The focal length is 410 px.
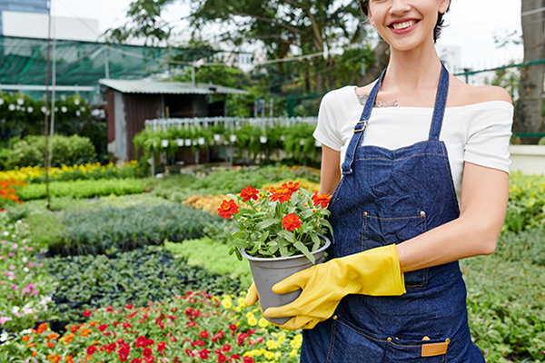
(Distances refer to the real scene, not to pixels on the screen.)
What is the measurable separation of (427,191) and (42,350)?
99.4 inches

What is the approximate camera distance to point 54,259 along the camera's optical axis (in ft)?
14.0

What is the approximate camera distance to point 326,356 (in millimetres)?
1197

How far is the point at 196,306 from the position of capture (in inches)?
122

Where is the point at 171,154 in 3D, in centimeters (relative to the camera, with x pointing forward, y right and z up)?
(930, -232, 61)

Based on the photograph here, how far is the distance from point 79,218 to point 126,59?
30.4 feet

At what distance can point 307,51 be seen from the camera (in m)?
11.1

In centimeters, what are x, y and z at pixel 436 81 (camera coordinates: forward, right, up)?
(112, 45, 28)

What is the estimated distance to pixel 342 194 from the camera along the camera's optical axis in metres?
1.13

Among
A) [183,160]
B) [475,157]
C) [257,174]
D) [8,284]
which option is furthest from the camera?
[183,160]

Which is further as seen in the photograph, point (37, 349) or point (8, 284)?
point (8, 284)

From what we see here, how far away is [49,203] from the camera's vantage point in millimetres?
7082

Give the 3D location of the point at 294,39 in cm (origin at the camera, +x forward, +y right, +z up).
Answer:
(1152, 63, 404)

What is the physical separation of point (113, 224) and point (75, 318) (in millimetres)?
2055

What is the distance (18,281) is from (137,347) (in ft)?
6.24

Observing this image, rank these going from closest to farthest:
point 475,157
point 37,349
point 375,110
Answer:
point 475,157 → point 375,110 → point 37,349

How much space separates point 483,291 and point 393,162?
2.54 meters

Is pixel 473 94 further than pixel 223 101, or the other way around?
pixel 223 101

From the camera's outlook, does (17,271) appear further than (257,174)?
No

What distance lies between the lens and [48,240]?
4602 mm

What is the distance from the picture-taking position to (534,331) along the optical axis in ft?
8.42

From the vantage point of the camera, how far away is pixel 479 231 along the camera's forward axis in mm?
923

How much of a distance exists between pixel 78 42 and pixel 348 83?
786 cm
